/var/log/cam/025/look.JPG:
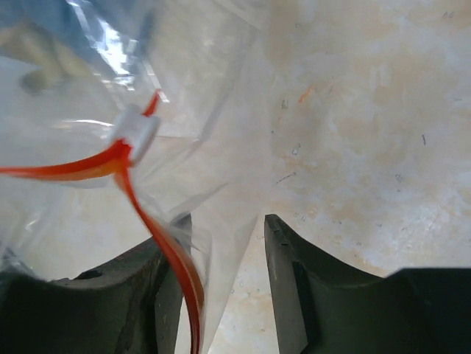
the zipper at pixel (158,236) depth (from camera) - 11 cm
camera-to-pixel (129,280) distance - 7 cm
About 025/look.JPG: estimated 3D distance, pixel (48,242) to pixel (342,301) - 41 cm
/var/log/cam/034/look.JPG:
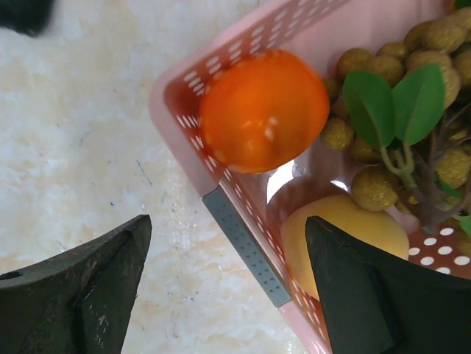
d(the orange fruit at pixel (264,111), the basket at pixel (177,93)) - 5 cm
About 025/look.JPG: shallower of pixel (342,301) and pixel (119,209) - Pixel (342,301)
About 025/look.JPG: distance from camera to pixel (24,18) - 28 cm
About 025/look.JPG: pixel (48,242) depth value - 37 cm
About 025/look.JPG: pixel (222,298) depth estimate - 28 cm
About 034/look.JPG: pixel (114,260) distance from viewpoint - 10 cm
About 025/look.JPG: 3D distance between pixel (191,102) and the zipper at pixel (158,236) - 19 cm
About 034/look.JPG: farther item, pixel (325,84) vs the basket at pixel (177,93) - Pixel (325,84)
